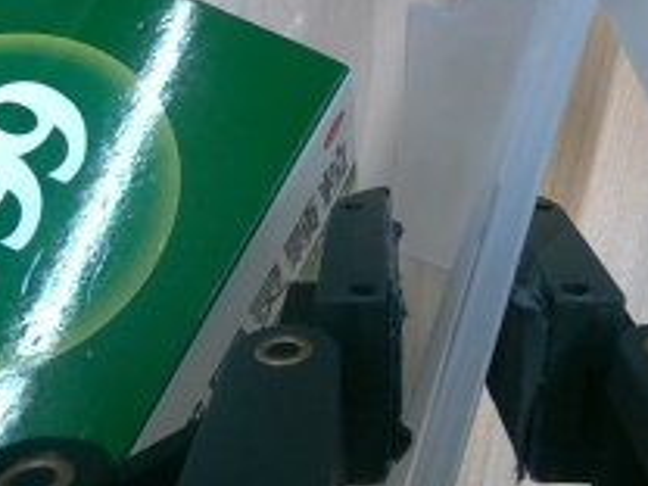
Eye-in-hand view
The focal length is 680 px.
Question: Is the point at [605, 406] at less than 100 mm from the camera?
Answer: yes

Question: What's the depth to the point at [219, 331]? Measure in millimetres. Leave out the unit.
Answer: 94

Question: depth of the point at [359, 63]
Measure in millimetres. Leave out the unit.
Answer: 202

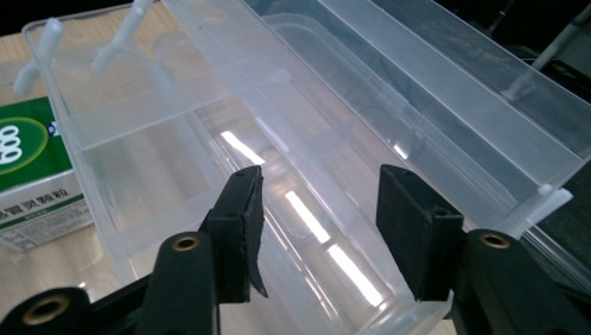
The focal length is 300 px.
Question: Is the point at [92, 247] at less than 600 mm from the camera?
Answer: yes

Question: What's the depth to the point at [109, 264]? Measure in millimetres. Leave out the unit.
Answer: 258

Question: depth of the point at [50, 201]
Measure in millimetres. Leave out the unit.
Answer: 223

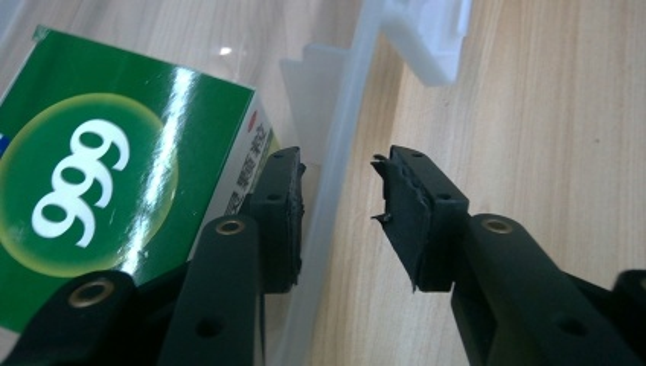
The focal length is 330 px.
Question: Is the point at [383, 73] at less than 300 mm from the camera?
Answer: yes

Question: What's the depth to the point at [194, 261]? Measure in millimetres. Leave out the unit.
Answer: 65

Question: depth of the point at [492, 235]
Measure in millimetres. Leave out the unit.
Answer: 72

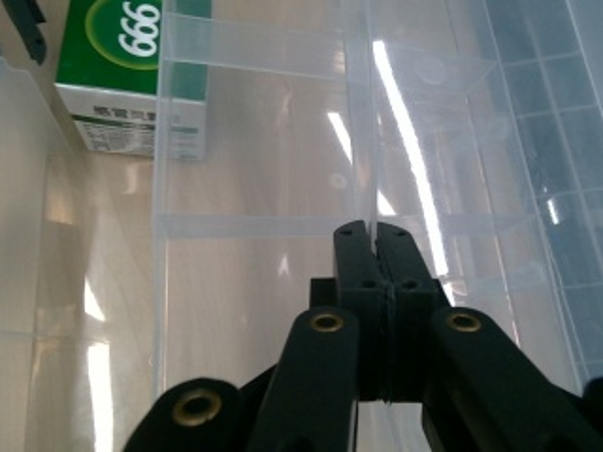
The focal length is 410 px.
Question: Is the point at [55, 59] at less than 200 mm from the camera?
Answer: no

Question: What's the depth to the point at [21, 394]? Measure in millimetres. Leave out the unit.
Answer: 249

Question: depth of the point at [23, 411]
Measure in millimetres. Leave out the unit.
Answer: 247

